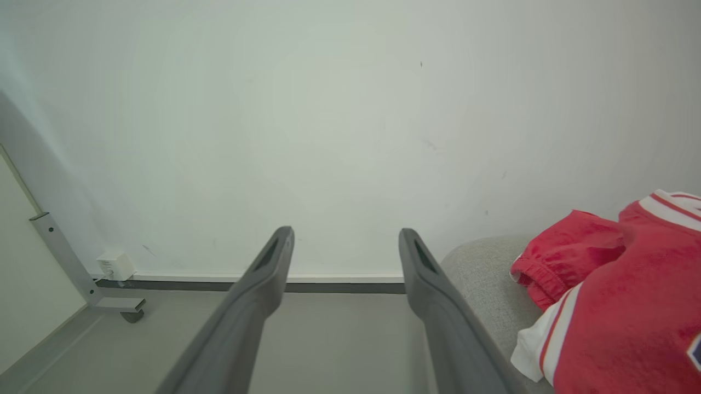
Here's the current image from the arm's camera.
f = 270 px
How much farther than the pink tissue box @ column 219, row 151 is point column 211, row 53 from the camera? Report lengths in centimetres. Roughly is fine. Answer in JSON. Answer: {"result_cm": null}
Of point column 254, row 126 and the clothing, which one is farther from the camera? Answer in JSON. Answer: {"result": "point column 254, row 126"}
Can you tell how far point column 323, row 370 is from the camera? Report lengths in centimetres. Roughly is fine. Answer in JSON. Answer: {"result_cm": 61}
